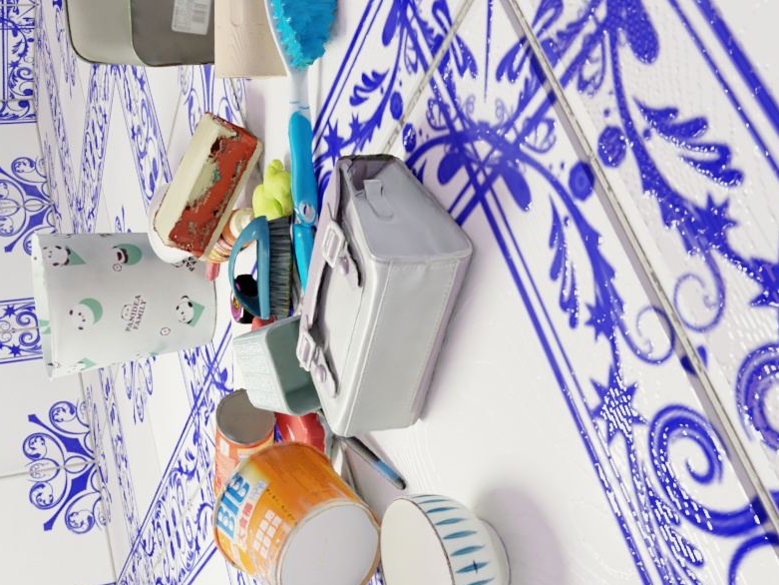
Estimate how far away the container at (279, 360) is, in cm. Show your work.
Edge pixels: (274, 321), (297, 416)
Physical span across the view ≈ 9.8 cm
Span in pixels = √((297 - 274)² + (416 - 321)²) = 98 px
Focal length ≈ 920 px
Distance from the camera = focal length · physical span / span in pixels = 920 · 9.8 / 98 = 92.0 cm
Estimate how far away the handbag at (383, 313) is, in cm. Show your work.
Edge pixels: (398, 157), (339, 435)
Physical span across the view ≈ 23.8 cm
Span in pixels = √((398 - 339)² + (435 - 157)²) = 284 px
Distance from the camera = focal length · physical span / span in pixels = 920 · 23.8 / 284 = 77.1 cm
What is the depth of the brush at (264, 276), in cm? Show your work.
Edge pixels: (262, 215), (262, 319)
Physical span across the view ≈ 11.6 cm
Span in pixels = 319 - 215 = 104 px
Distance from the camera = focal length · physical span / span in pixels = 920 · 11.6 / 104 = 102.6 cm
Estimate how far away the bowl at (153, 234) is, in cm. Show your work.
Edge pixels: (156, 189), (180, 265)
Physical span across the view ≈ 11.6 cm
Span in pixels = √((180 - 156)² + (265 - 189)²) = 80 px
Distance from the camera = focal length · physical span / span in pixels = 920 · 11.6 / 80 = 133.4 cm
